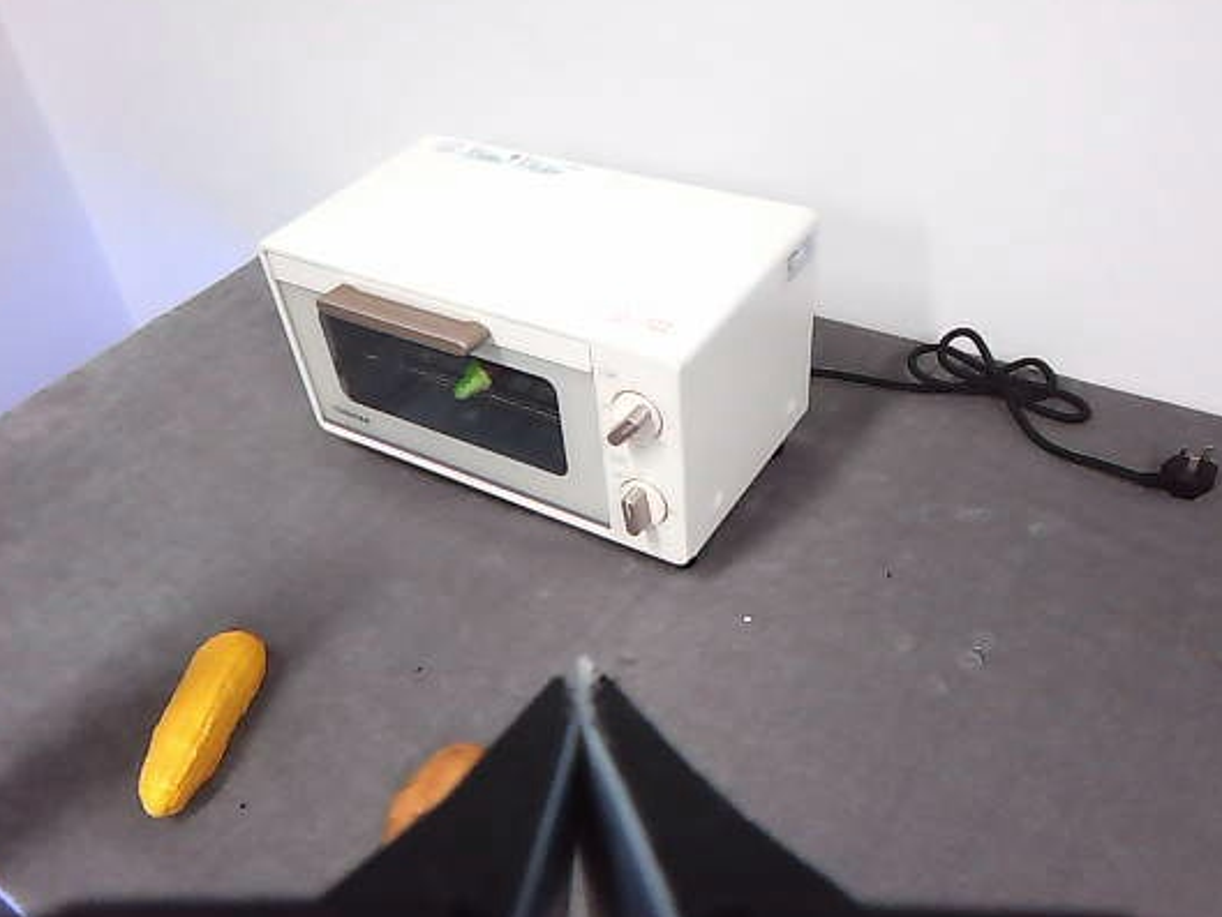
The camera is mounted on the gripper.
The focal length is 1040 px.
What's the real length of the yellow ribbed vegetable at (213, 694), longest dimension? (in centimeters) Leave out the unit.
12.8
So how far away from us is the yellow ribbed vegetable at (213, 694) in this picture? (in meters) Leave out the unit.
0.672
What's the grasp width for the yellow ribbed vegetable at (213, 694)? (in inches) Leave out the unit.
1.7
